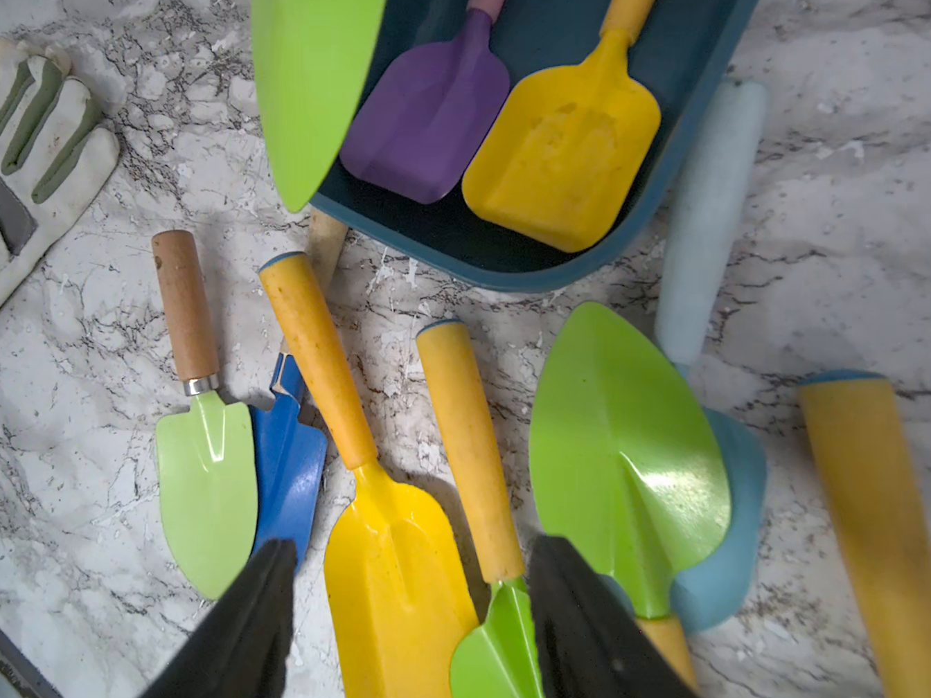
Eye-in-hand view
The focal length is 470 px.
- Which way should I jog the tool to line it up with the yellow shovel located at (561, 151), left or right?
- Right.
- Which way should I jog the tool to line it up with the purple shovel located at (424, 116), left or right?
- Right.
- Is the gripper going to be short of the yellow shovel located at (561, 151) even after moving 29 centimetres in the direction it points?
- Nope.
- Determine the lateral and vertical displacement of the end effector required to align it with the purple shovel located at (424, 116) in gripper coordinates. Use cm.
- Right 1.0 centimetres / up 6.1 centimetres.
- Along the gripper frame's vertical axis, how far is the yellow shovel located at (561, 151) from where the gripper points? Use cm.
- Up 5.1 centimetres.
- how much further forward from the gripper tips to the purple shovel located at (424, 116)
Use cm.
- Approximately 19.9 centimetres.
